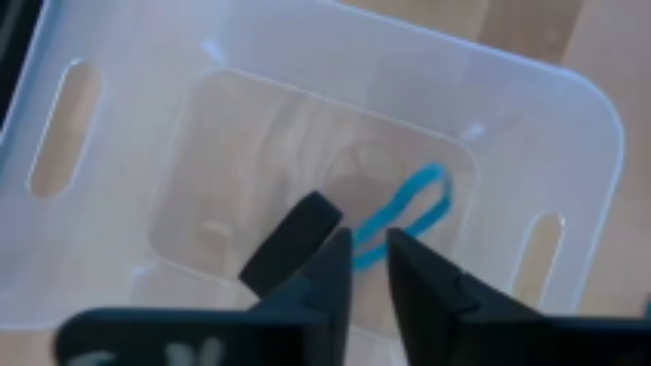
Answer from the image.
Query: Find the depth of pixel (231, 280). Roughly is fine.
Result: Approximately 7 in
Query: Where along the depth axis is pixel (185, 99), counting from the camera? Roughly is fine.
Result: Approximately 7 in
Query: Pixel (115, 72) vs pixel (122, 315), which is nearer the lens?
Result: Pixel (122, 315)
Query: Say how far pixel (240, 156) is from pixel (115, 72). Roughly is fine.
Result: Approximately 4 in
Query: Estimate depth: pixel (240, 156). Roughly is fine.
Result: Approximately 7 in
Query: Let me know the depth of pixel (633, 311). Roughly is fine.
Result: Approximately 7 in
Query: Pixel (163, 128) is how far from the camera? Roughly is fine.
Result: Approximately 7 in
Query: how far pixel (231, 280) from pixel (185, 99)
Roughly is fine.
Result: Approximately 4 in
